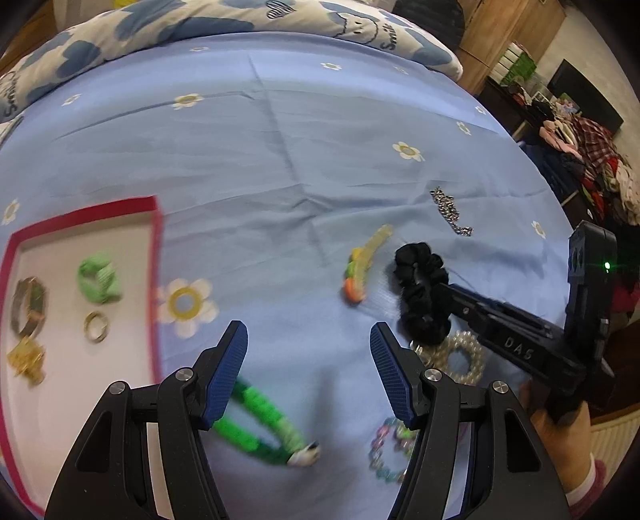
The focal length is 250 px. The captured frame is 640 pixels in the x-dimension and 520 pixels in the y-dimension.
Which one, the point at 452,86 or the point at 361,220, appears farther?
the point at 452,86

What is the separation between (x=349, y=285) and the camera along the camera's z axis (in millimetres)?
185

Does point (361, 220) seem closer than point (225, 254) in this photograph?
No

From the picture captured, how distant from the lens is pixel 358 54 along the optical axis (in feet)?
1.746

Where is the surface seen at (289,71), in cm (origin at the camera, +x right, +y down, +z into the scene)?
(-3.8, -36.7, 36.6)

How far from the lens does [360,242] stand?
0.219 m

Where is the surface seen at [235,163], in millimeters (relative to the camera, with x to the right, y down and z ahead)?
(-76, -103, 231)

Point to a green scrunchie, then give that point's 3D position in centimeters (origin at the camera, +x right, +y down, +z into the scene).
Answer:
[98,279], at (-16.7, 1.3, 14.3)

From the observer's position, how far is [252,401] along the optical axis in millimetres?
130

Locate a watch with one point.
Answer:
(28, 306)

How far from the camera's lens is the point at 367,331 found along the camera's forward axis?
0.590 ft

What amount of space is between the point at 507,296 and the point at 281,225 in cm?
27.6

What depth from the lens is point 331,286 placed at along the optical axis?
0.631 feet

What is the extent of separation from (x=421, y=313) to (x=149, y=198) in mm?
238

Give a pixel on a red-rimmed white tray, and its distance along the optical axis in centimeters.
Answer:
(154, 239), 15.6 centimeters

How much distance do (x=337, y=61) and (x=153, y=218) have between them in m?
0.573

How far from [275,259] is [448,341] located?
163 millimetres

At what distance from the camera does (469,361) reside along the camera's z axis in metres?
0.181

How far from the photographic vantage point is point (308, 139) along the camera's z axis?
270 millimetres

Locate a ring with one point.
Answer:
(95, 326)

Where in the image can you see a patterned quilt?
(239, 20)

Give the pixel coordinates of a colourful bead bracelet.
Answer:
(388, 452)

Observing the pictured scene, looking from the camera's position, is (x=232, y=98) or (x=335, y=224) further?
(x=232, y=98)
